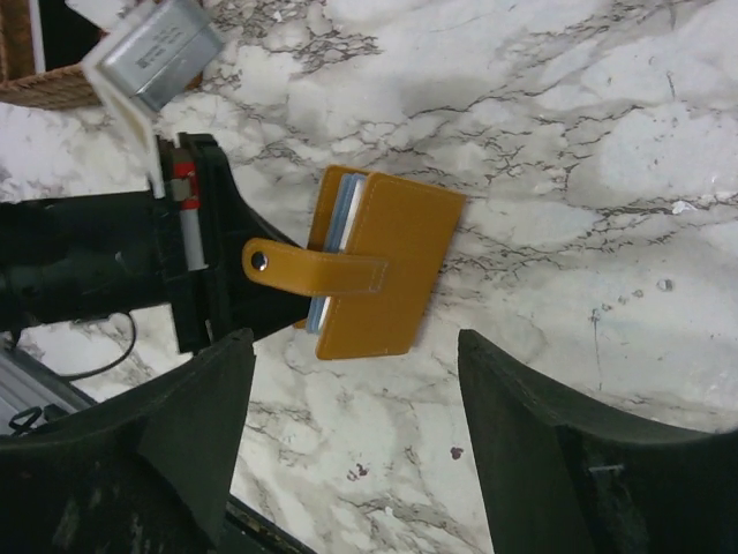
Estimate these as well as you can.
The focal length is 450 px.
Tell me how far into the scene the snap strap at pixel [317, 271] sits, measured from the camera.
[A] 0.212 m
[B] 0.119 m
[A] 0.212 m
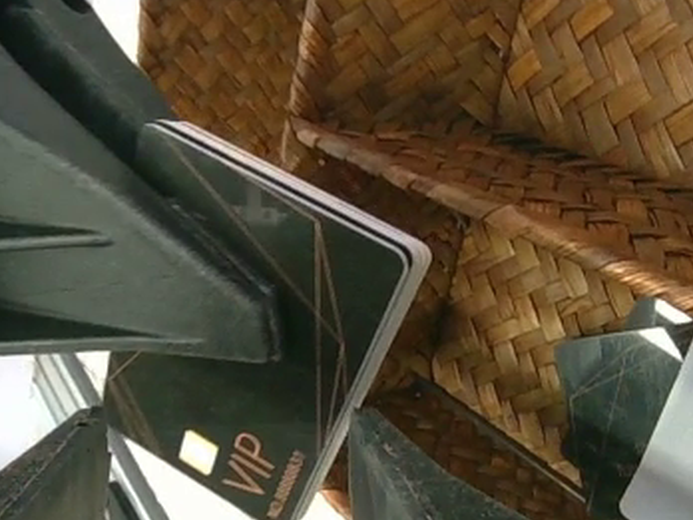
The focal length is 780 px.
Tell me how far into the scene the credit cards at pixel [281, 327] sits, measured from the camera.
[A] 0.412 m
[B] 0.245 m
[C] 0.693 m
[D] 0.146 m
[D] 0.146 m
